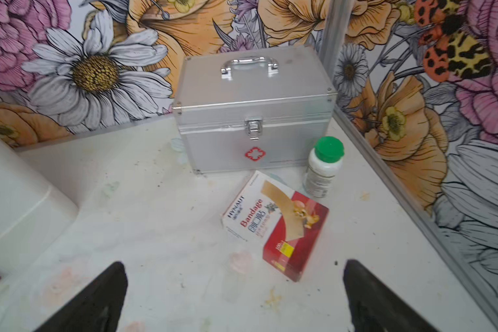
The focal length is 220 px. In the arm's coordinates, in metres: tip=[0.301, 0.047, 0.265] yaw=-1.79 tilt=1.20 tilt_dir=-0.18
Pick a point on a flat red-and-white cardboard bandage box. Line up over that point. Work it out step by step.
Flat red-and-white cardboard bandage box: at (277, 224)
Where the gripper would land: (254, 328)
Offset right in the image ≈ 0.042 m
Offset up in the image ≈ 0.111 m
Image right, in the arm's axes = (cos(yaw), sin(yaw)) = (cos(-1.79), sin(-1.79)) = (-0.217, -0.976)
Image up, in the arm's axes = (-sin(yaw), cos(yaw)) = (0.976, -0.217)
Move = offset right * image right + offset up * image up = 0.042 * (-0.217, -0.976) + 0.111 * (0.976, -0.217) = (0.099, -0.065) m
Goal = tip + move = (0.301, 0.047) + (0.099, -0.065) = (0.400, -0.018) m
Distance to move = sqrt(0.099^2 + (-0.065)^2) = 0.118 m
Lined up before the move (within 0.02 m)? 0.118 >= 0.02, so no
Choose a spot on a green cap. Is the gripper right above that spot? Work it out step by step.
Green cap: at (330, 148)
Where the gripper would land: (254, 328)
Offset right in the image ≈ 0.126 m
Offset up in the image ≈ 0.192 m
Image right, in the arm's axes = (cos(yaw), sin(yaw)) = (cos(-1.79), sin(-1.79)) = (-0.217, -0.976)
Image up, in the arm's axes = (-sin(yaw), cos(yaw)) = (0.976, -0.217)
Move = offset right * image right + offset up * image up = 0.126 * (-0.217, -0.976) + 0.192 * (0.976, -0.217) = (0.160, -0.165) m
Goal = tip + move = (0.301, 0.047) + (0.160, -0.165) = (0.461, -0.118) m
Distance to move = sqrt(0.160^2 + (-0.165)^2) = 0.230 m
Lined up (within 0.02 m)? 0.230 >= 0.02, so no
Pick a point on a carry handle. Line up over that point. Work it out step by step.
Carry handle: at (250, 61)
Where the gripper would land: (254, 328)
Offset right in the image ≈ 0.016 m
Offset up in the image ≈ 0.339 m
Image right, in the arm's axes = (cos(yaw), sin(yaw)) = (cos(-1.79), sin(-1.79)) = (-0.217, -0.976)
Image up, in the arm's axes = (-sin(yaw), cos(yaw)) = (0.976, -0.217)
Move = offset right * image right + offset up * image up = 0.016 * (-0.217, -0.976) + 0.339 * (0.976, -0.217) = (0.327, -0.089) m
Goal = tip + move = (0.301, 0.047) + (0.327, -0.089) = (0.628, -0.042) m
Distance to move = sqrt(0.327^2 + (-0.089)^2) = 0.339 m
Lined up before the move (within 0.02 m)? 0.339 >= 0.02, so no
